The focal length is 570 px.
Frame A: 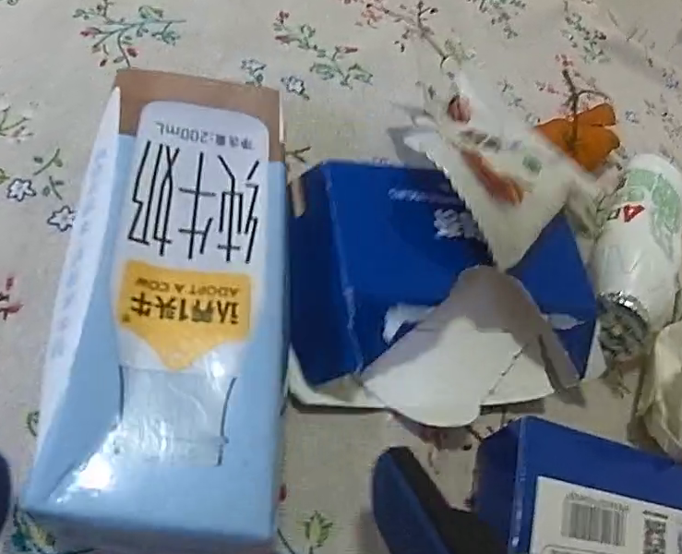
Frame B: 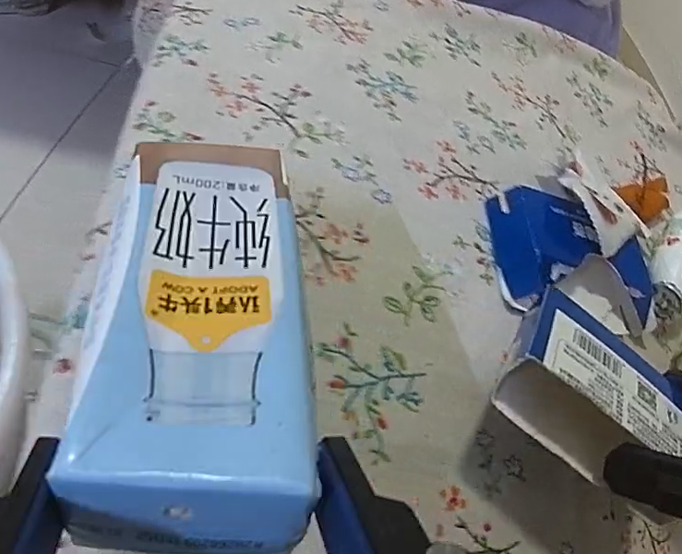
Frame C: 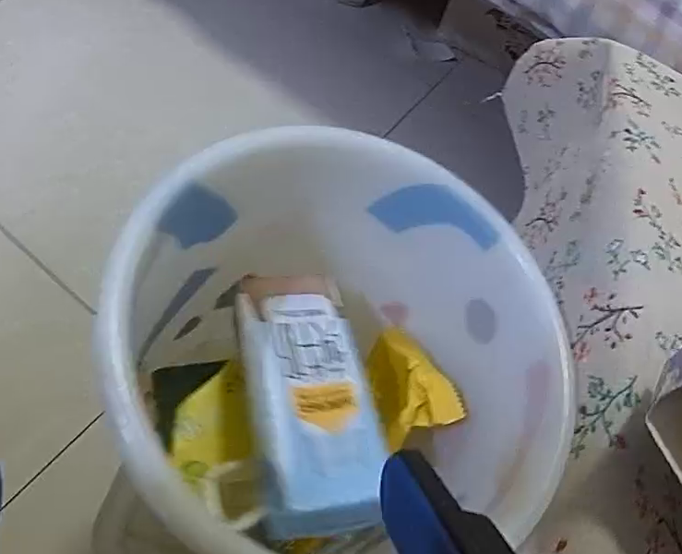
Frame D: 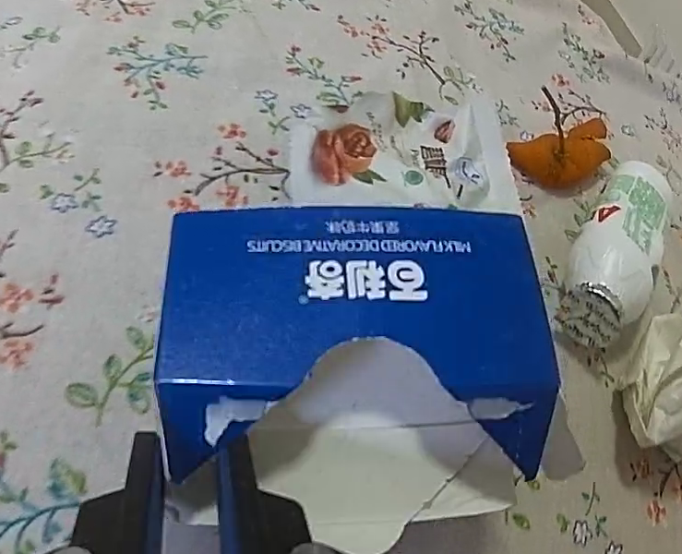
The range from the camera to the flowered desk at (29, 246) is 17.1 centimeters.
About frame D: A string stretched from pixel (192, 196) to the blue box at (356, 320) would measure 10.6 centimeters.
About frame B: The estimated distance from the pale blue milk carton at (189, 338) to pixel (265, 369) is 1.6 centimeters.
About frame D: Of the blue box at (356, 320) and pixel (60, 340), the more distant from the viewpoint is pixel (60, 340).
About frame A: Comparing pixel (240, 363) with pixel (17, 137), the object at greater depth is pixel (17, 137).
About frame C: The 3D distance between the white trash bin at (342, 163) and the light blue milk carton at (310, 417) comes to 10.8 centimeters.
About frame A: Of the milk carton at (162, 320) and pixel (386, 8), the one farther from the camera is pixel (386, 8).
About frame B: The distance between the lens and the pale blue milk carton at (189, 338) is 11.0 centimeters.
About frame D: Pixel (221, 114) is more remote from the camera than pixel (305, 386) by 11.3 centimeters.
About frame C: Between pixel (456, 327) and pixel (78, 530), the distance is 32.6 centimeters.
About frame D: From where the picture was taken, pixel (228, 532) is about 8.6 centimeters away.
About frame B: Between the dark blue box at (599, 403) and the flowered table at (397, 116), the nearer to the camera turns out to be the dark blue box.
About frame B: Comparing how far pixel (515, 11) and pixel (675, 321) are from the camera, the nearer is pixel (675, 321).
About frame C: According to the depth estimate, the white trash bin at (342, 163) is 24.6 centimeters from the camera.
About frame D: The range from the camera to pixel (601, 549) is 16.7 centimeters.
